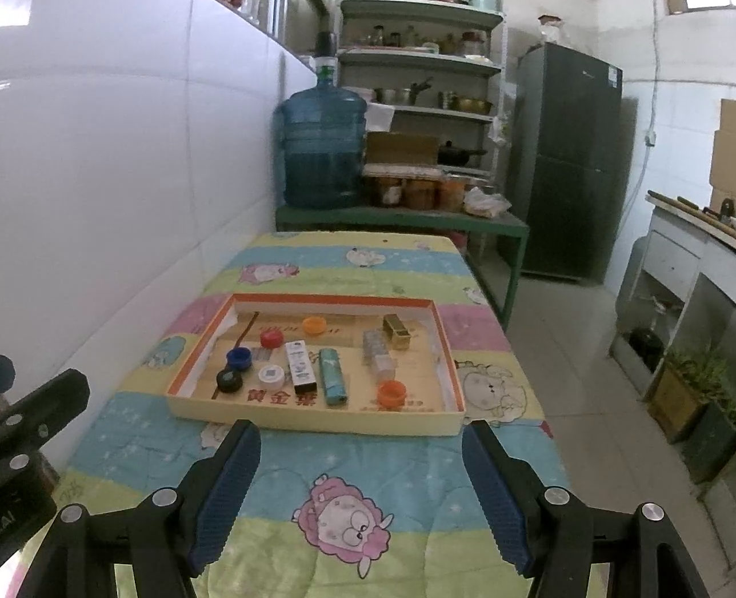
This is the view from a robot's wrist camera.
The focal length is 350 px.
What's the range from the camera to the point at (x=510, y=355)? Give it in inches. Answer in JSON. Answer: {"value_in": 17.7}
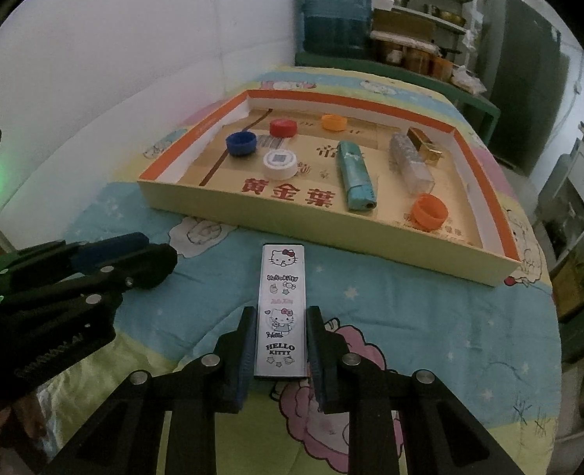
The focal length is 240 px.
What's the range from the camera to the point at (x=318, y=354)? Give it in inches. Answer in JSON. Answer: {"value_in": 3.2}
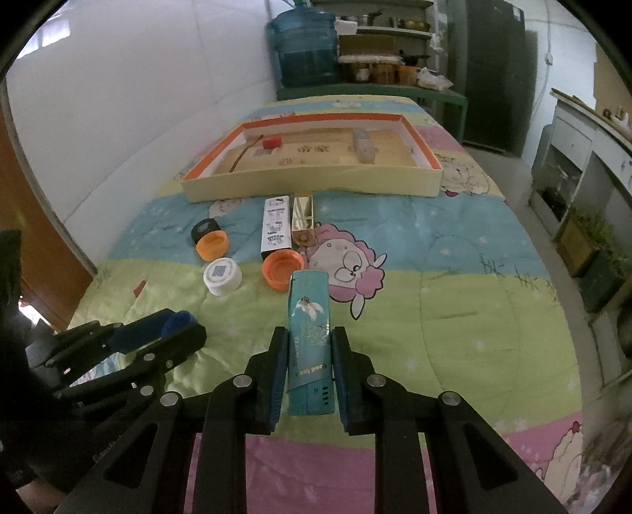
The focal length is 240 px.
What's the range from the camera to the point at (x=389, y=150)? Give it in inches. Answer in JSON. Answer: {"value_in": 12.1}
